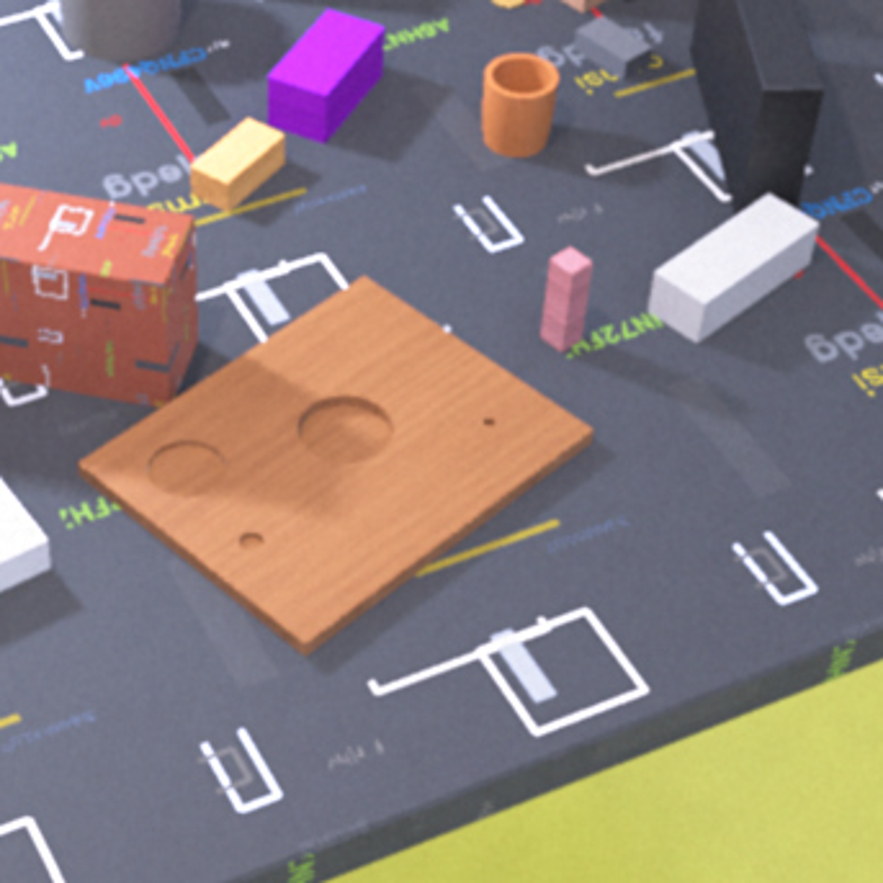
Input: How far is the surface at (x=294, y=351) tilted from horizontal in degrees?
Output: 0 deg.
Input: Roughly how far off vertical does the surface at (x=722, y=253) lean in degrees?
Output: 90 deg.
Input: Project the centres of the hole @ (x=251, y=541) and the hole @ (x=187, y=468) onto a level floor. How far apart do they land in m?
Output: 0.057 metres.
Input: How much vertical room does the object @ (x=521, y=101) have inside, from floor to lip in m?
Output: 0.037 metres.
